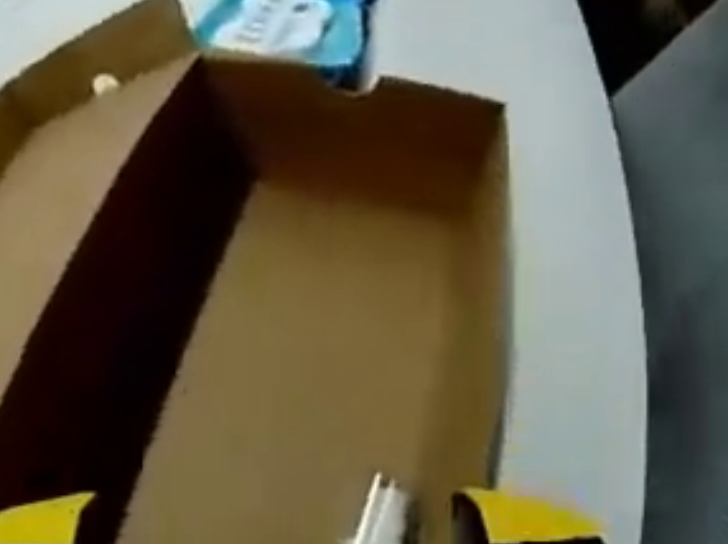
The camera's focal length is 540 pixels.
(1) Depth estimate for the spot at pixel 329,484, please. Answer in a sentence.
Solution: I'd estimate 224 millimeters.
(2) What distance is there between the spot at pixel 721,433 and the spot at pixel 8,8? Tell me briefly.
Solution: About 674 millimeters, straight-line.
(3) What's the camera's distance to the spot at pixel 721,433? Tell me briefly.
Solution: Roughly 233 millimeters.
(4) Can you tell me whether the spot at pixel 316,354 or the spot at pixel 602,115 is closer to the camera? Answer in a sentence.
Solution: The spot at pixel 316,354 sits closer.
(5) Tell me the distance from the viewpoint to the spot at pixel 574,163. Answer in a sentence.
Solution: It's 359 millimeters away.
